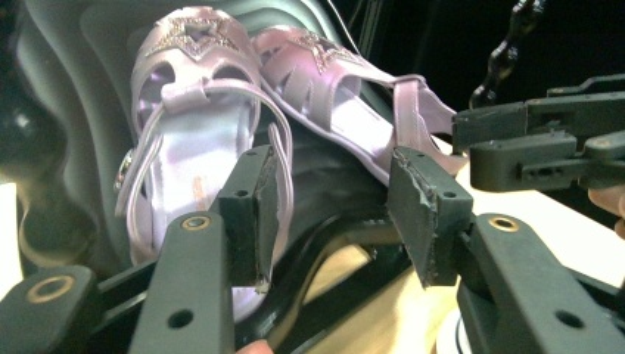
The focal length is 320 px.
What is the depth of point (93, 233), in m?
0.146
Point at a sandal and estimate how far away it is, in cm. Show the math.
Position in the image: (313, 73)
Opposite edges: (264, 30), (458, 170)
Span in pixels = sqrt((458 - 264)**2 + (170 - 30)**2) = 239 px
Physical span ~ 17.4 cm
Depth = focal length * physical span / span in pixels = 320 * 17.4 / 239 = 23.3 cm
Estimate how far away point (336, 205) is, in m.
0.207
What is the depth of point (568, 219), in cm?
43.1
